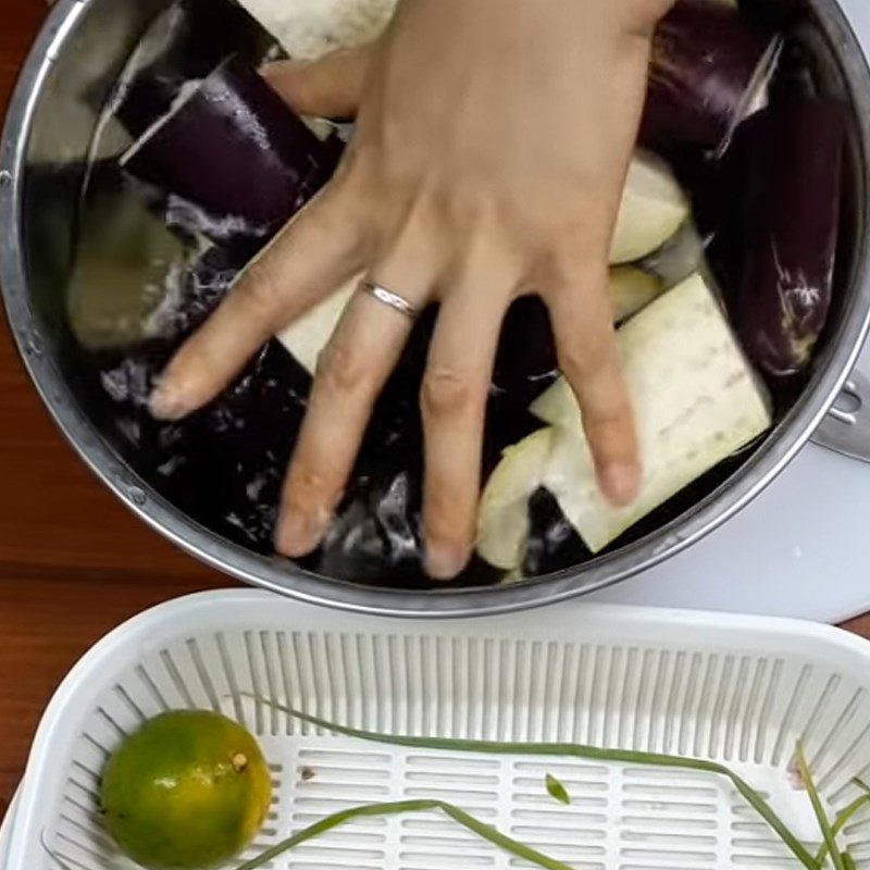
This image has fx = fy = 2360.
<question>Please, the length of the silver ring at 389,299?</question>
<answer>About 1.8 centimetres.</answer>
